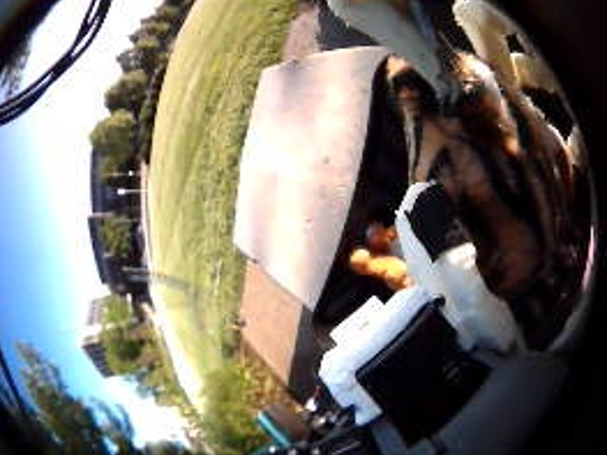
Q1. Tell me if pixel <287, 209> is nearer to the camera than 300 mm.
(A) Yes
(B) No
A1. (B)

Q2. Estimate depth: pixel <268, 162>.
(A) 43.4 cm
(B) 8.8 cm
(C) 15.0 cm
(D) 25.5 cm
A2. (A)

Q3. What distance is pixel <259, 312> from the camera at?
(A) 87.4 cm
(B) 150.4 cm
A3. (B)

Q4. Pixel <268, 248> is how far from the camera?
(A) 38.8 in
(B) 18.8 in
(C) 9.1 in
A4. (B)

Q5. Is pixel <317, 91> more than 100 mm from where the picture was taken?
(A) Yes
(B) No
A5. (A)

